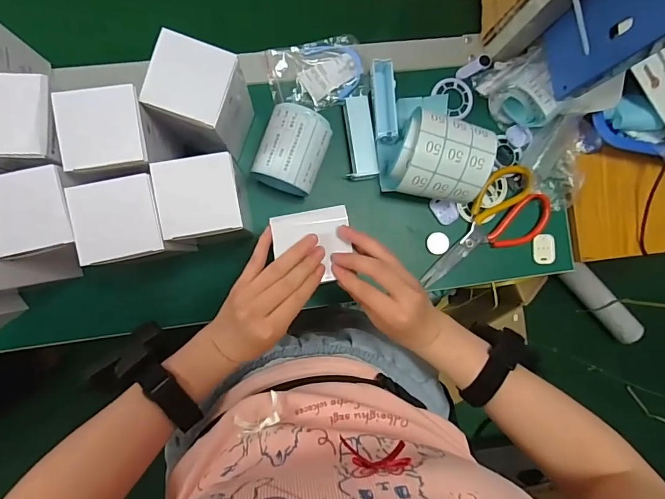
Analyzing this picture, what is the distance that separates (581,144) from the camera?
57.3cm

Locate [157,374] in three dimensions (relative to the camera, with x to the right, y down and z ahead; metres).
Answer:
(-0.152, 0.109, 0.366)

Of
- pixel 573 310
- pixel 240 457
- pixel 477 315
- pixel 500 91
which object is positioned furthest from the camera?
pixel 573 310

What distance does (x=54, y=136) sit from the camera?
36.8cm

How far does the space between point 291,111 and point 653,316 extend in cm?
158.8

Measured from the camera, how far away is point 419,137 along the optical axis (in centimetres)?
48.3

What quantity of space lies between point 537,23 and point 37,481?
67.3 centimetres

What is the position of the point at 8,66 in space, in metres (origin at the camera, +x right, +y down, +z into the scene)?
(-0.334, -0.189, 0.431)

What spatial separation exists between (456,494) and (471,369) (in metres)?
0.189

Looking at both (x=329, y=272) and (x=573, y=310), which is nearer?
(x=329, y=272)

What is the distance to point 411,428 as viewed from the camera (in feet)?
1.016

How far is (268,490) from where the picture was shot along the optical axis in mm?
220

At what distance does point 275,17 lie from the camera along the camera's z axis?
2.663 feet

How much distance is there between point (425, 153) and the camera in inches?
18.93

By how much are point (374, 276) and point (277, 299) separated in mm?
87

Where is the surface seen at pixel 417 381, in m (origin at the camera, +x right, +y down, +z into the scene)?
(0.087, 0.134, 0.430)

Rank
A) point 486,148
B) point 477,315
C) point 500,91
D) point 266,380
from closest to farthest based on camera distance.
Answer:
point 266,380 < point 486,148 < point 500,91 < point 477,315

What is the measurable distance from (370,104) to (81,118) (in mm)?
335

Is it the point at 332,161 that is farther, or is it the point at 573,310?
the point at 573,310

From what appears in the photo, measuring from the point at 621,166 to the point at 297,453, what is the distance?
1.884 ft

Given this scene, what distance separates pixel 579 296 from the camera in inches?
51.13

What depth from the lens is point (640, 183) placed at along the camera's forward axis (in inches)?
23.38

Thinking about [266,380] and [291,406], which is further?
[266,380]
